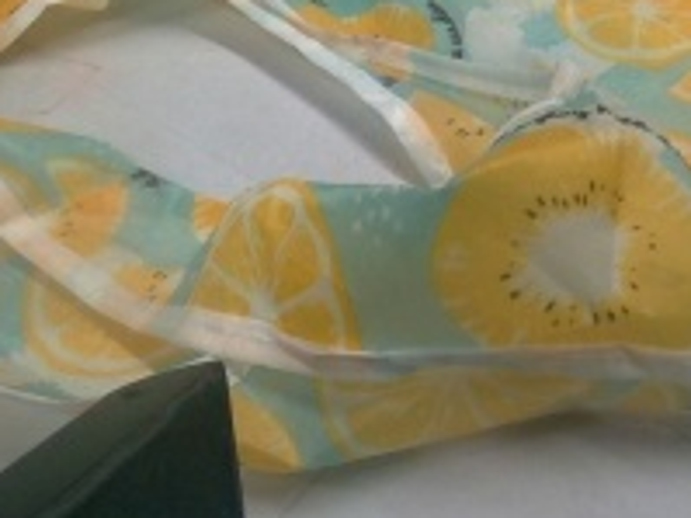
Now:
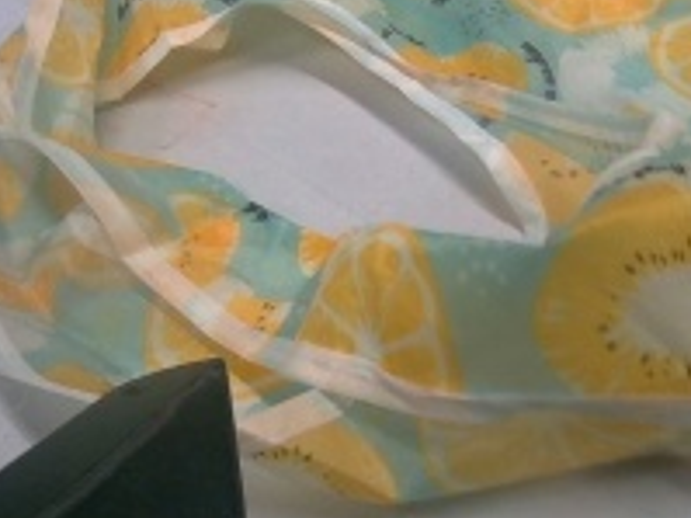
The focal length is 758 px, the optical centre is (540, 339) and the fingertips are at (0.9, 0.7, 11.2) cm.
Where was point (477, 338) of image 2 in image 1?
[375, 291]
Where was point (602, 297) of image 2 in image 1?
[503, 243]
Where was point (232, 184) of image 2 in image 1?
[119, 149]
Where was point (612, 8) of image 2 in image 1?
out of view
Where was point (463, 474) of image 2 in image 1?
[369, 438]
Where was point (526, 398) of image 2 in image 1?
[428, 352]
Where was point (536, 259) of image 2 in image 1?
[432, 203]
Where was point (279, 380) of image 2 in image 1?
[172, 351]
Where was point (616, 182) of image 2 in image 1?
[517, 128]
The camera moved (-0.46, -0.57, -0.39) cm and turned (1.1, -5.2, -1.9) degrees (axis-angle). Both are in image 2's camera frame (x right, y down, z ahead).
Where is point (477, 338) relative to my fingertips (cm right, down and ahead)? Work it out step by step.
In image 1: (375, 291)
Lens distortion: small
Corrected for the turn = (375, 291) rotated by (-1.1, 5.2, 1.9) degrees = (447, 302)
Disparity in y = 302 - 338 = -36 px
Pixels from centre = 302 - 339 = -37 px
Depth = (focal length × move down - pixels from centre × move ahead) / disparity = (758 × (-0.57) - (-37) × (-0.39)) / (-36) = (-432.06 - 14.43) / (-36) = -446.49 / (-36) = 12.4 cm
Right of the camera = (x - centre x) × depth / focal length = (477 - 540) × 12.4 / 758 = -1.0 cm
Down from the camera = (y - centre y) × depth / focal length = (338 - 339) × 12.4 / 758 = 0.0 cm
From the fingertips = (right, down, depth) - fingertips = (-1.0, 0.0, 12.4) - (0.9, 0.7, 11.2) = (-1.9, -0.7, 1.2) cm
If I closed now, would that point be between the fingertips? maybe
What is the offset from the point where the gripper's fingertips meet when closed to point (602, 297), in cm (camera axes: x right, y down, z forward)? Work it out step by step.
In image 1: (503, 243)
Lens distortion: small
Corrected for the turn = (503, 243) rotated by (-1.1, 5.2, 1.9) degrees = (575, 258)
Disparity in y = 258 - 297 = -39 px
Pixels from centre = 258 - 339 = -81 px
Depth = (focal length × move down - pixels from centre × move ahead) / disparity = (758 × (-0.57) - (-81) × (-0.39)) / (-39) = (-432.06 - 31.59) / (-39) = -463.65 / (-39) = 11.9 cm
Right of the camera = (x - centre x) × depth / focal length = (602 - 540) × 11.9 / 758 = 1.0 cm
Down from the camera = (y - centre y) × depth / focal length = (297 - 339) × 11.9 / 758 = -0.7 cm
From the fingertips = (right, down, depth) - fingertips = (1.0, -0.7, 11.9) - (0.9, 0.7, 11.2) = (0.1, -1.4, 0.7) cm
If I closed now, would that point be between the fingertips? maybe
